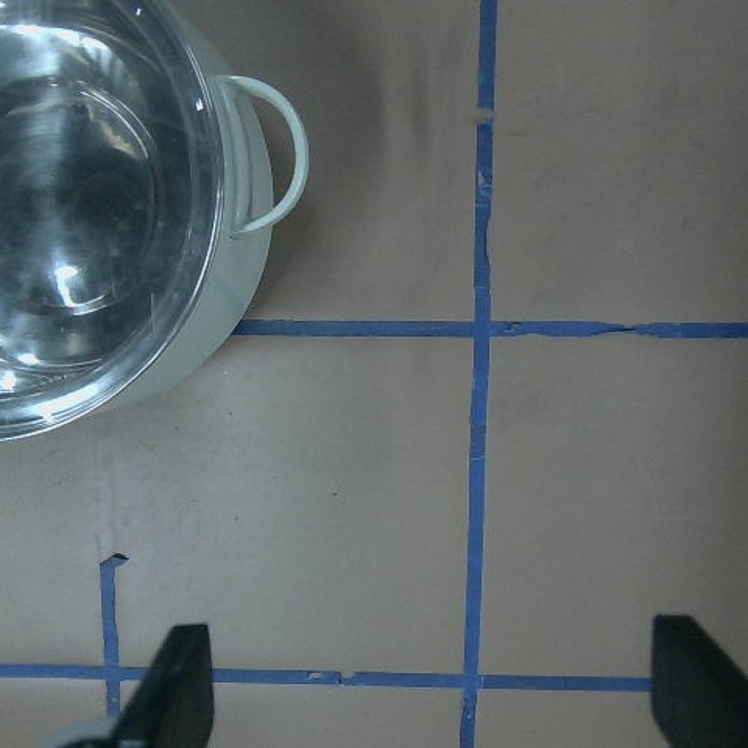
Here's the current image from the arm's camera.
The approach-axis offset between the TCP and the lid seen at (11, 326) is 26 centimeters.
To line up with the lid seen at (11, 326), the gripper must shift left.
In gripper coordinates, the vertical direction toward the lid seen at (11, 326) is up.
